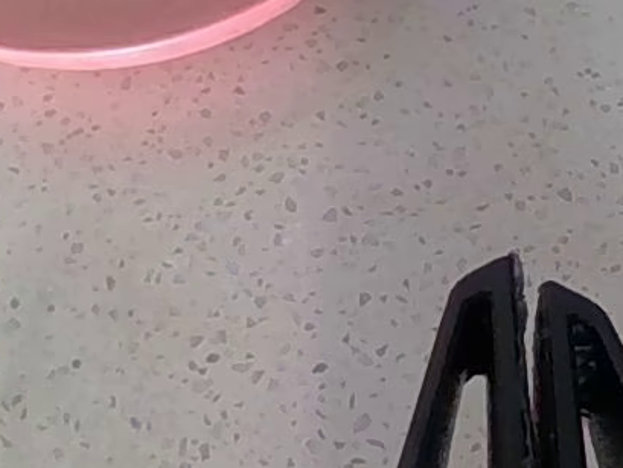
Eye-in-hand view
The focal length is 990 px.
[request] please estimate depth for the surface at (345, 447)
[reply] The surface at (345, 447) sits about 26cm away.
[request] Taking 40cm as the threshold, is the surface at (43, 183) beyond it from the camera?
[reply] no
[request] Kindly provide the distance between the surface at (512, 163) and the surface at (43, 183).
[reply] 14cm
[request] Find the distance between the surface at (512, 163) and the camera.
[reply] Close to 30cm.
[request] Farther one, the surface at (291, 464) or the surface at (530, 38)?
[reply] That would be the surface at (530, 38).
